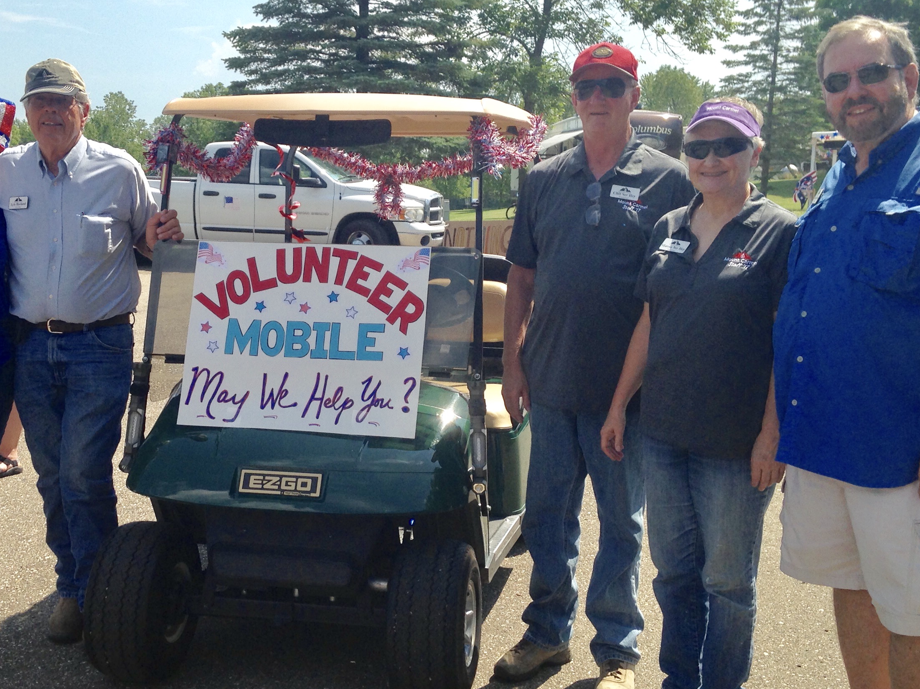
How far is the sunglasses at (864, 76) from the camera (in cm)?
280.0
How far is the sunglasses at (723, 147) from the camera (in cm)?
322.0
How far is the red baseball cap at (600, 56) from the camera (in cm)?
353.0
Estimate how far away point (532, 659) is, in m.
3.82
